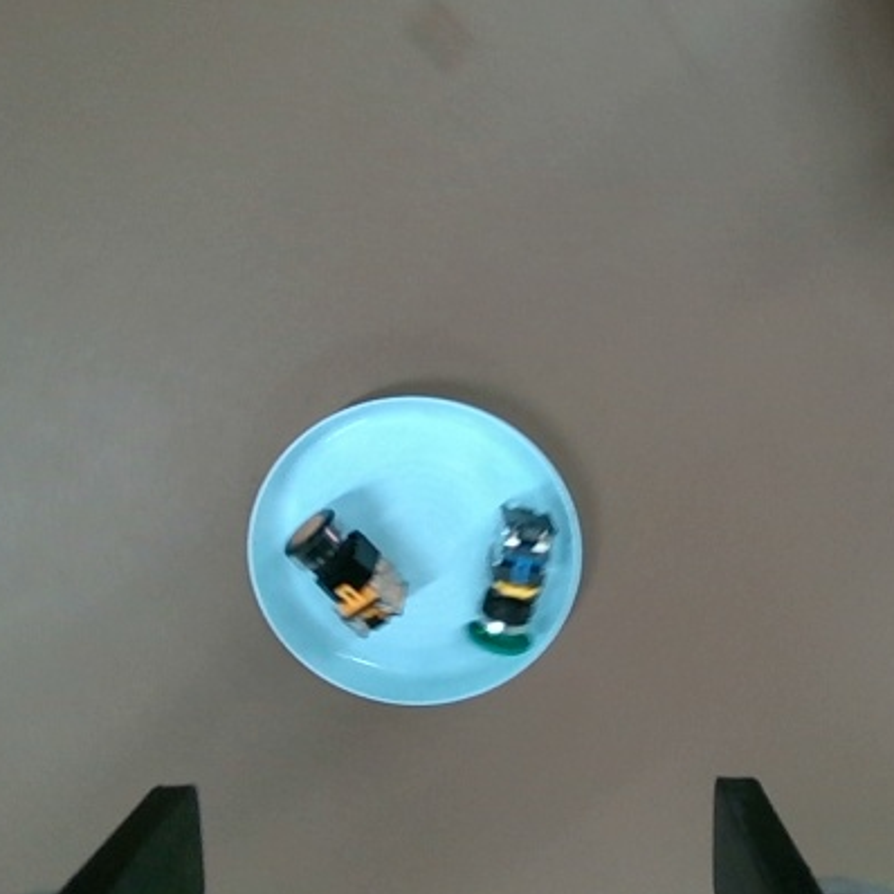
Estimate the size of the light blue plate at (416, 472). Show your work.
Real size ≈ 18.4 cm
Opposite edges: (248, 551), (580, 551)
Size in the image = 580 − 248 = 332 px
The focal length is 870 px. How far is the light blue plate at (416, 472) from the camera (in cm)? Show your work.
Distance = focal length × real size ÷ size in the image = 870 × 18.4 ÷ 332 = 48.2 cm
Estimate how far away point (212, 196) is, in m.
0.44
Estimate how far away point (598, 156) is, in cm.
44.4
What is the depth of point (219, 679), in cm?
51.8
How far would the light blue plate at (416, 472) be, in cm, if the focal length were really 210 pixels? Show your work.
Distance = focal length × real size ÷ size in the image = 210 × 18.4 ÷ 332 = 11.6 cm
